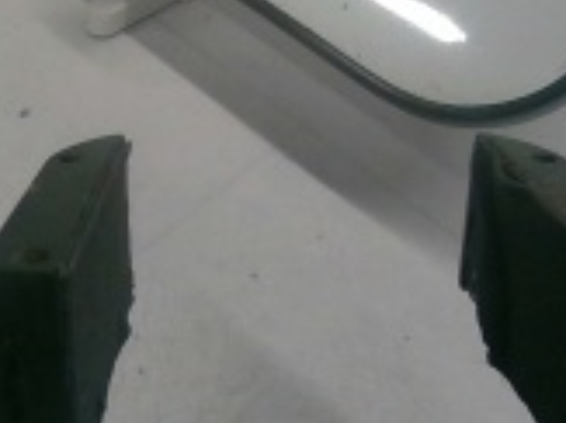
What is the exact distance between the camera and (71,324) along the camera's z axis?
0.071 m

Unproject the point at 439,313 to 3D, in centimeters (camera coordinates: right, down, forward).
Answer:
(3.2, 2.1, 16.0)

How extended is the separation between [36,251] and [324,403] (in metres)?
0.088

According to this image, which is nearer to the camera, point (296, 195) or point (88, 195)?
point (88, 195)

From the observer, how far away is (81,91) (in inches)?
7.38

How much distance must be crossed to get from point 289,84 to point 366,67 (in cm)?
4.1

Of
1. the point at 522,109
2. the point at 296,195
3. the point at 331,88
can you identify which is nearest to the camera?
the point at 522,109

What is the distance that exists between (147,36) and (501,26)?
0.315ft

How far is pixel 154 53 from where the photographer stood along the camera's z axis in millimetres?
197

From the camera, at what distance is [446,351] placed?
0.155 metres

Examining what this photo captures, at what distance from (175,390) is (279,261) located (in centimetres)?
3.6

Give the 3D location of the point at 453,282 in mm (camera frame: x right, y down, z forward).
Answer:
(36, 15, 165)

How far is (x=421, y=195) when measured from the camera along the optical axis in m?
0.178

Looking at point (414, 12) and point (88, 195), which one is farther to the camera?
point (414, 12)

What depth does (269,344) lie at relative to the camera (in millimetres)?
153

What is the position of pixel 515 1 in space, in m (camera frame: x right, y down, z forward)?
(0.045, -0.041, 0.147)

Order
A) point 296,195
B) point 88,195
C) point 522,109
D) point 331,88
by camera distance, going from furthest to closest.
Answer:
point 331,88
point 296,195
point 522,109
point 88,195

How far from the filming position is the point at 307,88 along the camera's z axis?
19.4 cm

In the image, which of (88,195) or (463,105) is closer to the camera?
(88,195)

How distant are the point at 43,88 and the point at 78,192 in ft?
0.374

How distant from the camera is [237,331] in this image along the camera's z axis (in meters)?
0.154

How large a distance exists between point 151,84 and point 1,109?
38 mm

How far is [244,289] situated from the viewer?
160 mm
